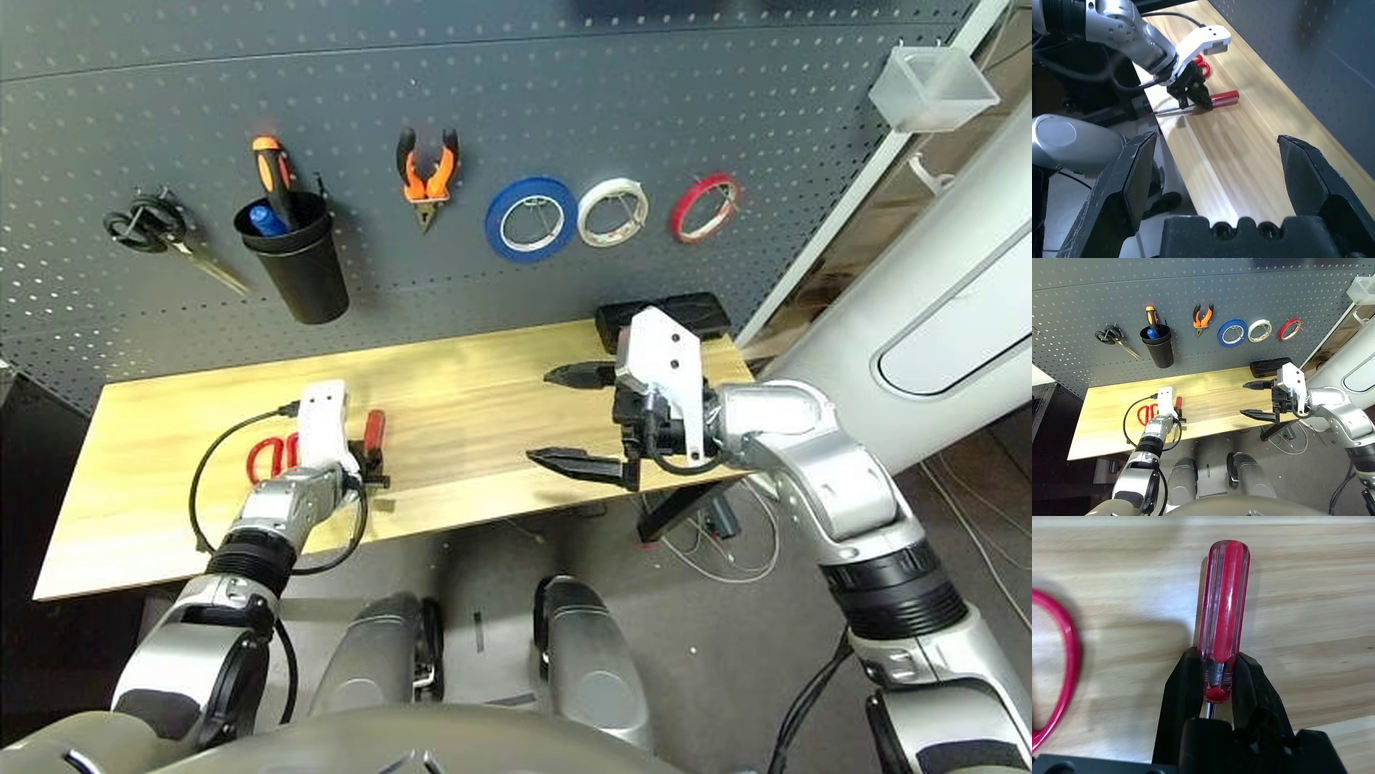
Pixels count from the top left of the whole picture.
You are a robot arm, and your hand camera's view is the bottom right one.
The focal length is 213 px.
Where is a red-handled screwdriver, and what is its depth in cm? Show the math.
Position in the image: (1222, 607)
Edges: (1211, 704), (1231, 540)
Size in the image = √((1231 - 1211)² + (704 - 540)²) = 165 px
Physical size ≈ 8.0 cm
Depth = focal length × physical size / size in the image = 213 × 8.0 / 165 = 10.3 cm
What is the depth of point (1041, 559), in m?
0.111
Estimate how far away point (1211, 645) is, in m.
0.104
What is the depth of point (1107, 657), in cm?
11.4
